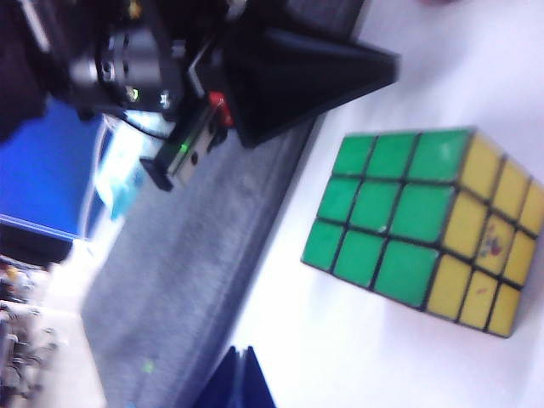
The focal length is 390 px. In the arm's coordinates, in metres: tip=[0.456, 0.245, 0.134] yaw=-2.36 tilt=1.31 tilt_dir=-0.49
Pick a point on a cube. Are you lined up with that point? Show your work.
Cube: pixel (429, 221)
Spot straight below the gripper: (449, 405)
Gap right in the image ≈ 0.037 m (measured in the arm's xy plane; from this camera angle, the point appears left of the landing spot)
Gap up in the image ≈ 0.039 m
Image right, in the arm's axes = (cos(yaw), sin(yaw)) = (cos(-2.36), sin(-2.36)) = (-0.710, -0.704)
Image up, in the arm's axes = (-sin(yaw), cos(yaw)) = (0.704, -0.710)
Move = gap right * image right + gap up * image up = 0.037 * (-0.710, -0.704) + 0.039 * (0.704, -0.710) = (0.001, -0.054) m
Goal = tip + move = (0.456, 0.245) + (0.001, -0.054) = (0.457, 0.191) m
Length of the move = sqrt(0.001^2 + (-0.054)^2) = 0.054 m
Lined up (within 0.02 m)? 0.054 >= 0.02, so no
